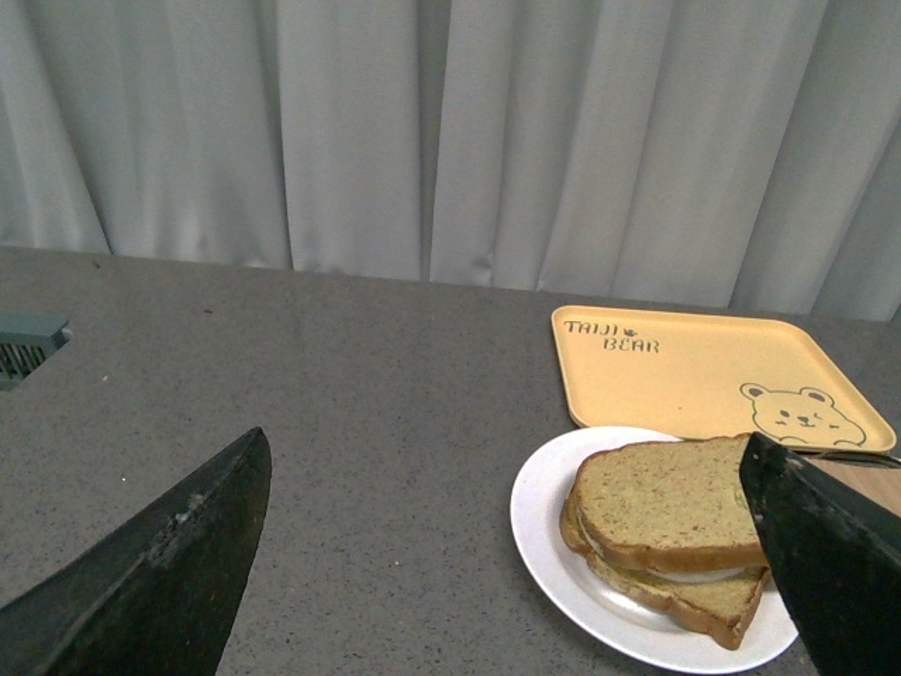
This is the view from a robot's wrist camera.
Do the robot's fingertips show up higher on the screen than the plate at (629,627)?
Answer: yes
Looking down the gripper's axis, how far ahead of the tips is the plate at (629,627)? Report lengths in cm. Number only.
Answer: 12.9
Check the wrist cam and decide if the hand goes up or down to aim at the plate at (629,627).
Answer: down
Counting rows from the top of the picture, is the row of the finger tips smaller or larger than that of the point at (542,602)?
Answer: smaller
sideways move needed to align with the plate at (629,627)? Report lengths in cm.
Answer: right 9.9
